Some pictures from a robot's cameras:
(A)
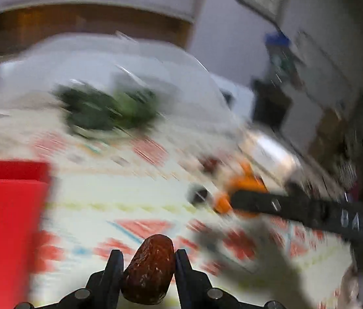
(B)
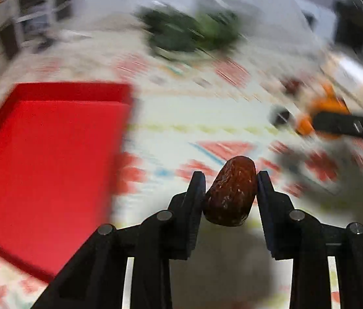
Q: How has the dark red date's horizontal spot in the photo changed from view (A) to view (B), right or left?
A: right
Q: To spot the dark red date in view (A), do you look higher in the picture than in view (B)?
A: no
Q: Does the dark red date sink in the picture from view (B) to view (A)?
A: yes
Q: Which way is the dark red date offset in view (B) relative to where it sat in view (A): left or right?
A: right
